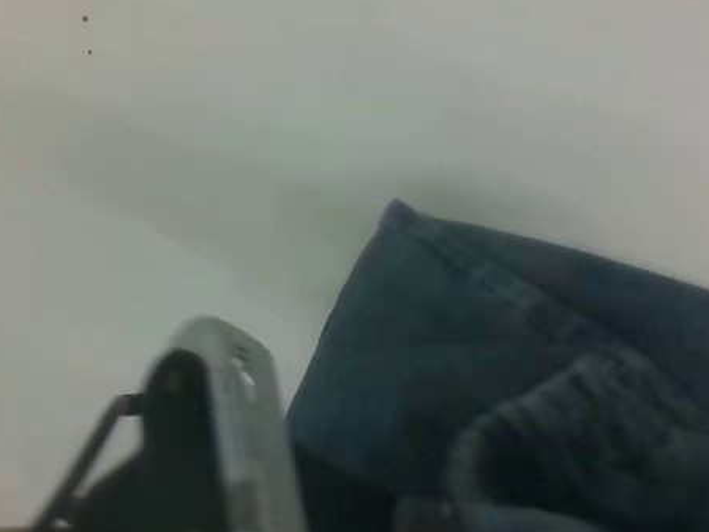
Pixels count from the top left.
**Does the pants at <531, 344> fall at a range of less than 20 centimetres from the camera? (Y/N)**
N.

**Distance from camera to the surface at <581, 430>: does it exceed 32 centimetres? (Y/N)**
Y.

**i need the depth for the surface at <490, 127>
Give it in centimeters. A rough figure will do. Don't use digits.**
Forty-nine centimetres.

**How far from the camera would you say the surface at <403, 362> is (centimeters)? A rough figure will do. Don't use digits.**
Forty-five centimetres.

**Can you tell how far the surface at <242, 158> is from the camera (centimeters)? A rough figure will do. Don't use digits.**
Fifty-five centimetres.

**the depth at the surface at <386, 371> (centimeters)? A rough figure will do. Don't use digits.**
Forty-five centimetres.

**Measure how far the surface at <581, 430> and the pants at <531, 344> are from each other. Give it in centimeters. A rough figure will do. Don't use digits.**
Four centimetres.

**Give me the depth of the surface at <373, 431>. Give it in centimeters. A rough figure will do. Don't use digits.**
Forty-four centimetres.

